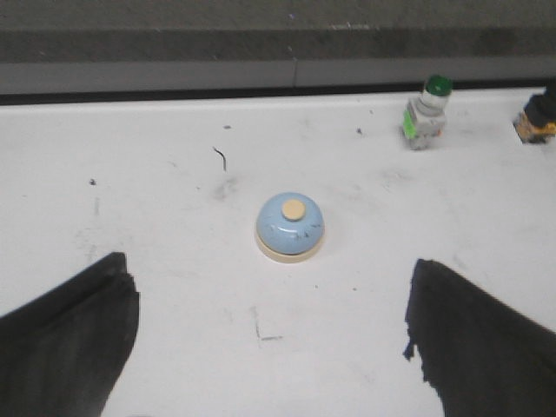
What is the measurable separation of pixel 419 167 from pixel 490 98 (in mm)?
151

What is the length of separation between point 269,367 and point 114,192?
0.215 m

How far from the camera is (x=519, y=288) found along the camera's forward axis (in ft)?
1.204

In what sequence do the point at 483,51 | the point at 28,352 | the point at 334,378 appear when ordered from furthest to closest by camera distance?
the point at 483,51, the point at 334,378, the point at 28,352

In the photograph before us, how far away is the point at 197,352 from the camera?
32.6cm

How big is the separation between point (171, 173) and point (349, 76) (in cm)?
23.0

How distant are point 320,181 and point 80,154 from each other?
24.2 centimetres

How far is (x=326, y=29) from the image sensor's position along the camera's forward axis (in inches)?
16.57

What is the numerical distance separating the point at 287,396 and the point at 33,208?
0.277 m

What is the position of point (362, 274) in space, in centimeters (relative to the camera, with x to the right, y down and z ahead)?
(7.3, 7.5, 37.1)

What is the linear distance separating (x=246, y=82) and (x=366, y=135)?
0.484ft

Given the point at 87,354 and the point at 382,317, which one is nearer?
the point at 87,354

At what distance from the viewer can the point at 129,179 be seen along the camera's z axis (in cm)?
41.5

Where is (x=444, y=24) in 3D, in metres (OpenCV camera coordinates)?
(0.167, -0.165, 0.432)

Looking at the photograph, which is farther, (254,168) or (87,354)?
(254,168)

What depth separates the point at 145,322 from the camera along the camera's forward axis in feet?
1.105

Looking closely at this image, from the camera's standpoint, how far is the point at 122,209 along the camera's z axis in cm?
39.5

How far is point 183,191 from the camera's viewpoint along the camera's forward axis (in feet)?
1.349

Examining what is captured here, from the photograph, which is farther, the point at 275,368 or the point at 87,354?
the point at 275,368

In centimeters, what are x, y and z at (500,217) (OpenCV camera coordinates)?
(21.2, 2.7, 40.9)

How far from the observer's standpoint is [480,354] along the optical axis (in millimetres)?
78

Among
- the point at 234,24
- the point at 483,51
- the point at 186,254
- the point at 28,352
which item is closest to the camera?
the point at 28,352

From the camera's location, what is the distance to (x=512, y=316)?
76mm
